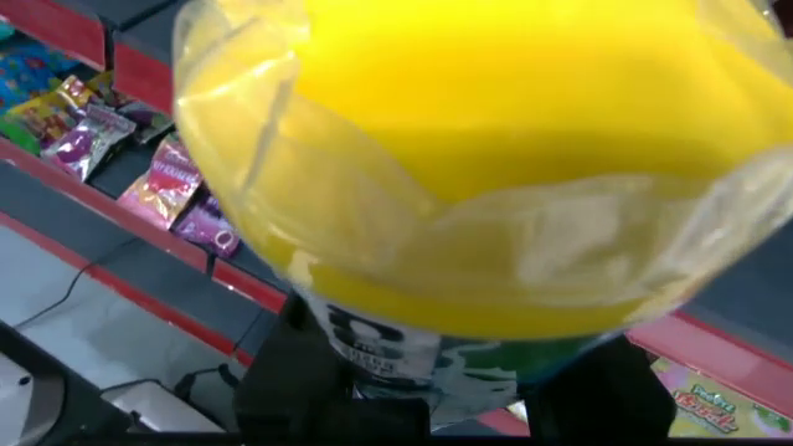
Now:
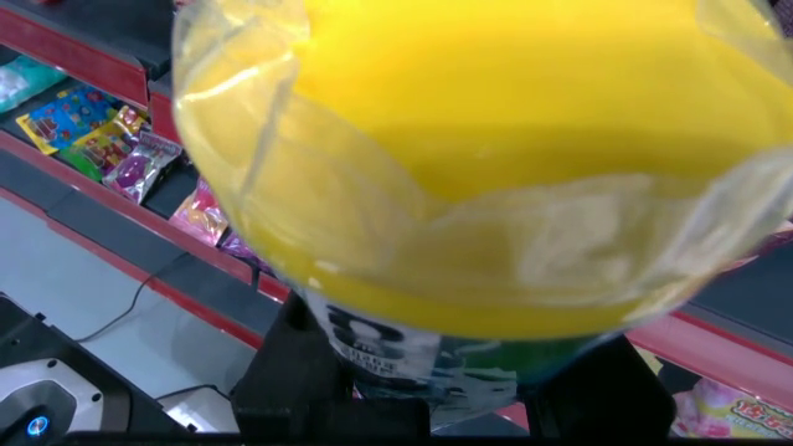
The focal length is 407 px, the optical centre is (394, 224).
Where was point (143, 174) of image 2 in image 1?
[89, 150]
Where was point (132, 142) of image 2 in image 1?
[77, 115]
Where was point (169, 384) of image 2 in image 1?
[107, 378]
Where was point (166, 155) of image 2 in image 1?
[117, 132]
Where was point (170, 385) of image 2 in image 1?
[109, 379]
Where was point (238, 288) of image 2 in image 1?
[190, 276]
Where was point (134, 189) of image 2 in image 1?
[78, 165]
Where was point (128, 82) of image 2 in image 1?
[83, 37]
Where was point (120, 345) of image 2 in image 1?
[54, 337]
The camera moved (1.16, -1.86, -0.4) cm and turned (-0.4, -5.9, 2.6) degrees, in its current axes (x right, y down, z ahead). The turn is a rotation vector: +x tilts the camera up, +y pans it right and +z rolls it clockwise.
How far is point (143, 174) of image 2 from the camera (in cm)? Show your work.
In image 1: (89, 150)
Lens distortion: small
Without the rotation = (89, 150) rotated by (0.4, 5.9, -2.6) degrees = (147, 164)
Shift in y = 164 − 174 = -10 px
Pixels from centre = 164 − 224 = -60 px
Depth = (focal length × move down − pixels from centre × move ahead) / shift = (407 × (-1.86) − (-60) × (-0.4)) / (-10) = (-757.02 − 24) / (-10) = -781.02 / (-10) = 78.1 cm
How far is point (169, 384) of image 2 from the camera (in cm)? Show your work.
In image 1: (107, 378)
Lens distortion: small
Without the rotation = (107, 378) rotated by (0.4, 5.9, -2.6) degrees = (173, 376)
Shift in y = 376 − 384 = -8 px, too small to triangulate
Estimated depth ≈ 105.5 cm
